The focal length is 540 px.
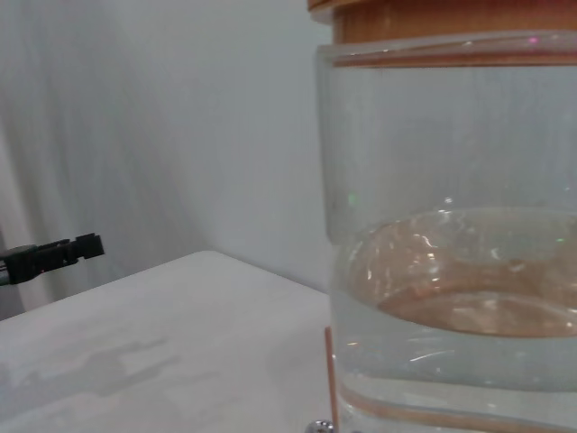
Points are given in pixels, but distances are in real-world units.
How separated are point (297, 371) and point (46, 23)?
977 millimetres

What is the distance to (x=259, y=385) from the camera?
1.762ft

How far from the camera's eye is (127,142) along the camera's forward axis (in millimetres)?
1032

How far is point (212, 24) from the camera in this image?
2.502 feet

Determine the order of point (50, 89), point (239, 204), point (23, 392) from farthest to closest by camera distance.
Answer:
point (50, 89), point (239, 204), point (23, 392)

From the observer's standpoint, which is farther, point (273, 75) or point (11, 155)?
point (11, 155)

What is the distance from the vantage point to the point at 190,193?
919 mm

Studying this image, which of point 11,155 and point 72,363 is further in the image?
point 11,155

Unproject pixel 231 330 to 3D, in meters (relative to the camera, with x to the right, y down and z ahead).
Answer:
(-0.075, 0.133, 0.646)

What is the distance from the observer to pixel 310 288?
0.754 metres

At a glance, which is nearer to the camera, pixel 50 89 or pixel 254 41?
pixel 254 41

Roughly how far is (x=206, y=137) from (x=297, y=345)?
38.5 centimetres

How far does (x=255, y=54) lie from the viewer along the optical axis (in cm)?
71.4

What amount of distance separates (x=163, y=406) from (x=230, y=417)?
0.229 ft

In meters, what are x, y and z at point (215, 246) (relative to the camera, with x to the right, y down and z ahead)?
(-0.133, 0.048, 0.910)

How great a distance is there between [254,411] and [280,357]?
89 mm

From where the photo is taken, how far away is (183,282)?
79.4 cm

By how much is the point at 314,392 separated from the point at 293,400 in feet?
0.071

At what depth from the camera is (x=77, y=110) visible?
1.151 metres

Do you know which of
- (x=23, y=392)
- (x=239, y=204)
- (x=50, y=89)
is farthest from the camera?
(x=50, y=89)

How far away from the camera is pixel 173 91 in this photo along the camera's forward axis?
2.873 feet

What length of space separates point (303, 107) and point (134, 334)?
0.342 m

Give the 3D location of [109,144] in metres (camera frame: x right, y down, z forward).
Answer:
(-0.366, -0.145, 1.087)
